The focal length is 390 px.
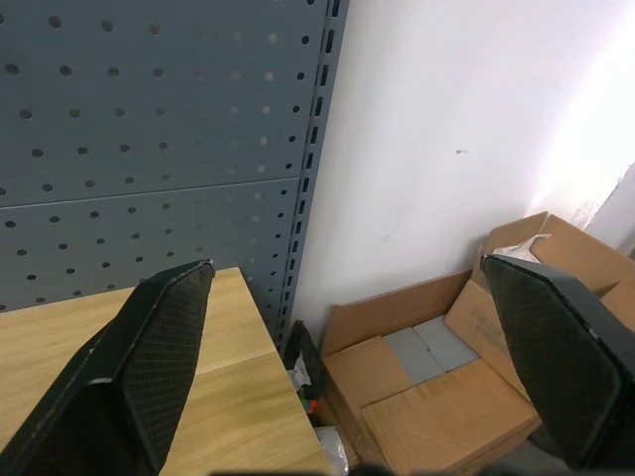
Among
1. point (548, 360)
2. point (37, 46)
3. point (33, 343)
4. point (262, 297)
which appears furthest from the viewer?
point (262, 297)

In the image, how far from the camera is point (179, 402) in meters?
0.08

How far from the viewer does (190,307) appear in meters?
0.09

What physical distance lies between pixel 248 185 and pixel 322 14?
0.16 m

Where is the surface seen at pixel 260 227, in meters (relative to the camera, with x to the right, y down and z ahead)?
(-0.057, -0.011, 0.428)

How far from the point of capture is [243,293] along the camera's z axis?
382 mm

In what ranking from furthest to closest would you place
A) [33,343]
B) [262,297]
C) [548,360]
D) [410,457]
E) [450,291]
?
1. [450,291]
2. [410,457]
3. [262,297]
4. [33,343]
5. [548,360]

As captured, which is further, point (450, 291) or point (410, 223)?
point (450, 291)

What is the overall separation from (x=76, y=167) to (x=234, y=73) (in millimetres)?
137

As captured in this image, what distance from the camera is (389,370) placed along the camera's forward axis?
79.6 centimetres

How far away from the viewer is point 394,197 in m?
0.62

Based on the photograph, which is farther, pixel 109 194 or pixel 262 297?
pixel 262 297

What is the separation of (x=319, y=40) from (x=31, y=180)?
0.24m

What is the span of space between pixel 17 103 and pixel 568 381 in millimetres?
310

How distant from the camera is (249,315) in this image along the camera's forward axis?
0.36 metres

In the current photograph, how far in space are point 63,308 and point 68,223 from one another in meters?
0.08

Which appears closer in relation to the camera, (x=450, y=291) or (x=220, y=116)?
(x=220, y=116)

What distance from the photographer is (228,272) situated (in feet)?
1.32

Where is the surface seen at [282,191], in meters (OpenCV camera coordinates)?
(-0.032, -0.049, 0.415)

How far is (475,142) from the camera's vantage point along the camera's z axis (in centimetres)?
63.5

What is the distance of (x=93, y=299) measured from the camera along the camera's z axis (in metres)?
0.34

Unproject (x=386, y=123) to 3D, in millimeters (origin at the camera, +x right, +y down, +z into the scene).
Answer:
(93, -145, 493)

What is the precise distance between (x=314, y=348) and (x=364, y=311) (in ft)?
0.44
